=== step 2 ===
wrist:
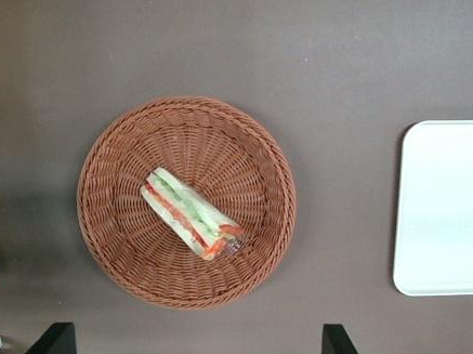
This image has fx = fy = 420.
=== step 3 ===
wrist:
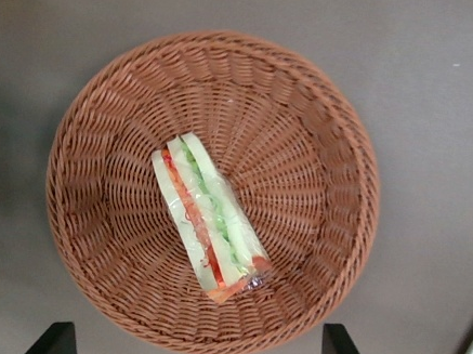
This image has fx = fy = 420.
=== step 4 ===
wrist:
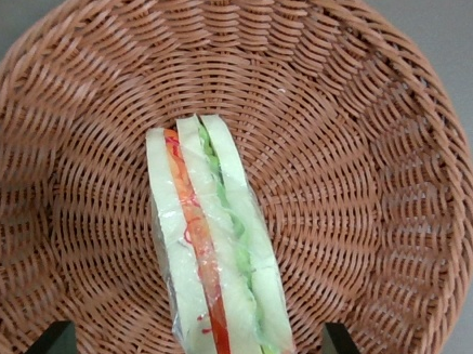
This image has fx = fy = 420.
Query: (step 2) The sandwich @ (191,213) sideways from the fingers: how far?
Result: left: 3.9 cm
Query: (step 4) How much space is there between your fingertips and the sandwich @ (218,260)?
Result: ~3.5 cm
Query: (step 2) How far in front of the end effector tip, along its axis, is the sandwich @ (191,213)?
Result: ~35.9 cm
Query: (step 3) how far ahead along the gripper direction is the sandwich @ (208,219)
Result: ~16.9 cm
